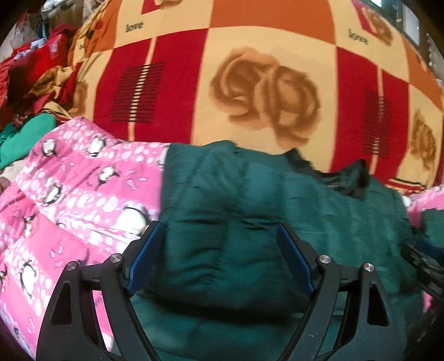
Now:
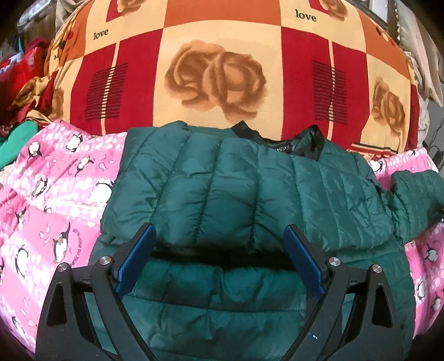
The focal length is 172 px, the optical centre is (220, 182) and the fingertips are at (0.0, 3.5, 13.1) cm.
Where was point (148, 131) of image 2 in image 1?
[196, 153]
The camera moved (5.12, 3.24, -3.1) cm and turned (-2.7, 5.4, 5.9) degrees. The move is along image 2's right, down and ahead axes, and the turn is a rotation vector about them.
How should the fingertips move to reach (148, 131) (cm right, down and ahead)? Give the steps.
Same point in image 1: (196, 153)
Lens distortion: too large to triangulate
Estimated depth ~ 22.3 cm
Right of the camera ~ -10.3 cm
Down from the camera ~ -7.2 cm
Offset = (right, down, depth) - fingertips = (-10.3, -7.2, 22.3) - (0.0, 3.5, 13.1) = (-10.3, -10.7, 9.2) cm
Between the fingers? no
